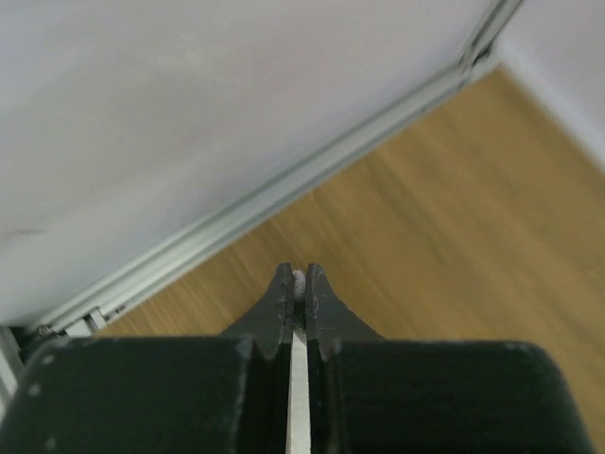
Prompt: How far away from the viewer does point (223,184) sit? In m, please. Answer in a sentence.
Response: Point (223,184) sits 0.440 m from the camera.

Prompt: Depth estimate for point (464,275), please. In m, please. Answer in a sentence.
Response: Point (464,275) is at a depth of 0.423 m.

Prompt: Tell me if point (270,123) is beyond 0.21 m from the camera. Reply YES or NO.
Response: YES

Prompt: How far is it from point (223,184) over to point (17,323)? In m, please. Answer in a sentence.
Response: As the crow flies, point (223,184) to point (17,323) is 0.280 m.

